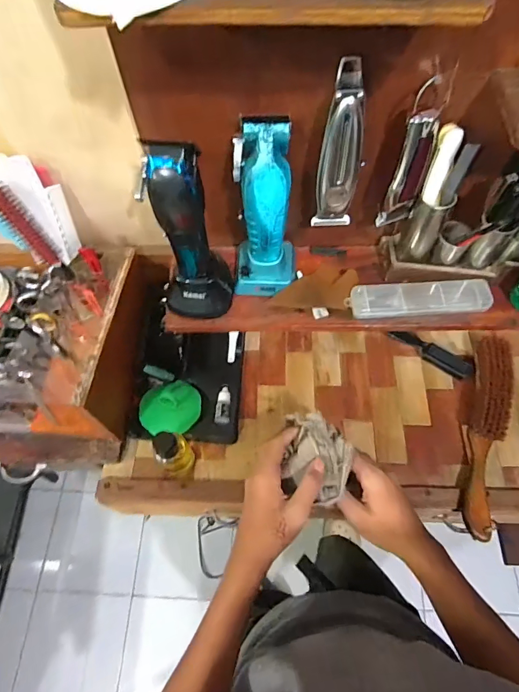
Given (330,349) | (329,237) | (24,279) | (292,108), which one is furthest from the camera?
(330,349)

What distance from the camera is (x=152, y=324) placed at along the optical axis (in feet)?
1.87

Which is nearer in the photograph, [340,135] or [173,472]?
[340,135]

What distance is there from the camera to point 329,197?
0.41m

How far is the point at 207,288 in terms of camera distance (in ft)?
1.54

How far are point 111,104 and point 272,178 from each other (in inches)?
6.47

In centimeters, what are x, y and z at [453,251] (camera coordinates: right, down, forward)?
(22.0, -10.7, 46.8)

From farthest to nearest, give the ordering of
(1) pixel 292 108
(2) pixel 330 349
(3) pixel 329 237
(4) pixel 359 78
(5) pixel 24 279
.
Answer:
1. (2) pixel 330 349
2. (3) pixel 329 237
3. (5) pixel 24 279
4. (1) pixel 292 108
5. (4) pixel 359 78

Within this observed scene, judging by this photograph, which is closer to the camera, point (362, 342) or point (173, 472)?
point (173, 472)

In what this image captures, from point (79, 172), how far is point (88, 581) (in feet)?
4.34

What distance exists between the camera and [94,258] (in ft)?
1.61

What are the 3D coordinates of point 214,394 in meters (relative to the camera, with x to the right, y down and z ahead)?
(-0.059, 0.064, 0.546)

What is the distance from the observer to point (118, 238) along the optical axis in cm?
54.2

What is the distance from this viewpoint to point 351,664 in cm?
31.1

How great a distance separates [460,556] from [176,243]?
1.36 meters

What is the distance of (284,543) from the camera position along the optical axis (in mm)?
399

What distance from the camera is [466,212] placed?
1.525 ft

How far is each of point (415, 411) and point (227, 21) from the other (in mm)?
473

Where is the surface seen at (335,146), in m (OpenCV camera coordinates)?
(0.068, -0.178, 0.370)

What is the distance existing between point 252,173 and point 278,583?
1.28 m

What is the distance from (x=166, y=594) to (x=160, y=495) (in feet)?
3.20

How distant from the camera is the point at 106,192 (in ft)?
1.57

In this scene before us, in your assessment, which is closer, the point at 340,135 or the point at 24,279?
the point at 340,135
